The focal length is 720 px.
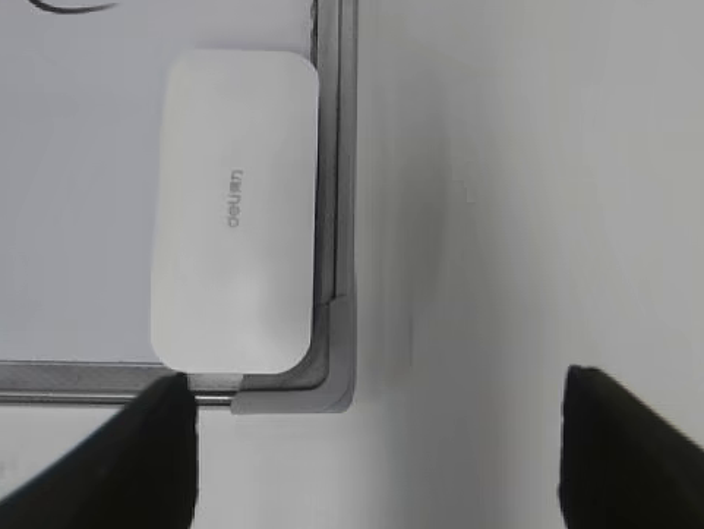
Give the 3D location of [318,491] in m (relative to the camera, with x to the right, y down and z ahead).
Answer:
(-0.014, 0.094, 0.299)

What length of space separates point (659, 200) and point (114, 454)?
0.286m

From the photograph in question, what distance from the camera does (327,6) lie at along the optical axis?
0.327 meters

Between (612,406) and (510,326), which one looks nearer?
(612,406)

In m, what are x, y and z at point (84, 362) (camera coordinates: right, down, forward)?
(-0.111, 0.041, 0.304)

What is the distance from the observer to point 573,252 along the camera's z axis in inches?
12.36

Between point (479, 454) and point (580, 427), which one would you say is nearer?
point (580, 427)

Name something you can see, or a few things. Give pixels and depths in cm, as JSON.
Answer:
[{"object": "white table", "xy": [573, 166], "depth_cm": 32.1}]

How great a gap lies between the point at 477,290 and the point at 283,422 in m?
0.101

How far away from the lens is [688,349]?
0.306 m

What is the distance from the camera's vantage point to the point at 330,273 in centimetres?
30.4

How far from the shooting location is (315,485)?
0.300 metres

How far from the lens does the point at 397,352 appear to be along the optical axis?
308 mm

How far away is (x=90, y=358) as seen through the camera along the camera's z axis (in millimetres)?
305

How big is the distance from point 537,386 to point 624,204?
9.1cm

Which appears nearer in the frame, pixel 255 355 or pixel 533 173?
pixel 255 355

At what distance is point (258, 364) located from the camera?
277 mm

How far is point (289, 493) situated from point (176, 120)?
0.160 metres
